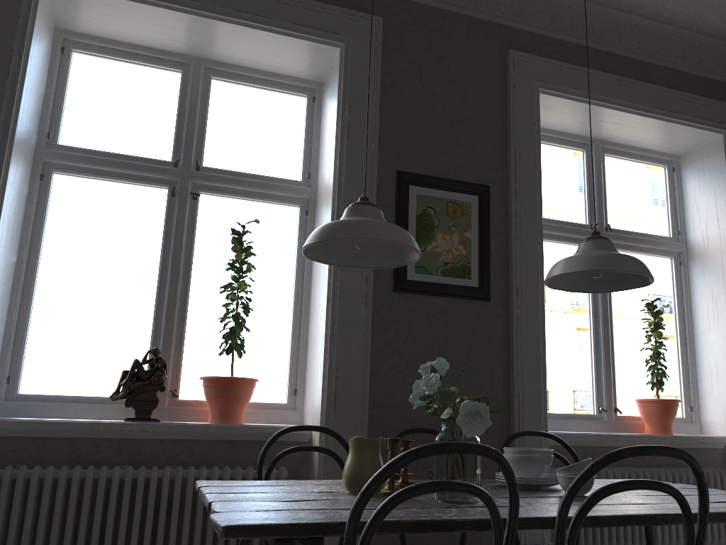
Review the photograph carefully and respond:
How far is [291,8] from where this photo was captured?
10.2 feet

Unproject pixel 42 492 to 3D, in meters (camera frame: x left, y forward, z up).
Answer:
(1.41, 2.55, -0.89)

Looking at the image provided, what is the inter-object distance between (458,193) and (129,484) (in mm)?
2014

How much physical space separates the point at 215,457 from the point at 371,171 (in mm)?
1508

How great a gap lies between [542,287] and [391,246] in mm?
1406

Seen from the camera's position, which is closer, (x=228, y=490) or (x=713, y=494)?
(x=228, y=490)

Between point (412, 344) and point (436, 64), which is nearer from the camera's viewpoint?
point (412, 344)

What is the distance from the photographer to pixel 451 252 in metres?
3.15

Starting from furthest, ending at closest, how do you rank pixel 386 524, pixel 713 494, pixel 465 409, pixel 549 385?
pixel 549 385 > pixel 713 494 > pixel 465 409 > pixel 386 524

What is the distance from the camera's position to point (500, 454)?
1298mm

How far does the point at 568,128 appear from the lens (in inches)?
156

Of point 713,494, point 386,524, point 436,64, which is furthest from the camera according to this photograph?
point 436,64

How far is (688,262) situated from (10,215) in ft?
12.7

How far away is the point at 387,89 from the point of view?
322cm

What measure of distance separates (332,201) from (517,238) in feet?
3.25

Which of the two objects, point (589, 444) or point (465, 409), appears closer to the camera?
point (465, 409)

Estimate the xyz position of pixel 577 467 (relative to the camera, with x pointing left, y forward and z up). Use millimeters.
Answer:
(-604, 2024, -627)

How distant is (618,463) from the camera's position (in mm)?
3489

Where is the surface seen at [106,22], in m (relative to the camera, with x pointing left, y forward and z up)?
(1.36, 3.02, 1.20)

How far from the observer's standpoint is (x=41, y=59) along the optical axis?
2872mm

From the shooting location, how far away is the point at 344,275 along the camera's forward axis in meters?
2.91

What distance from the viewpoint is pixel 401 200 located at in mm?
3098

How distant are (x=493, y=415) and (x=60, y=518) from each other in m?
1.92
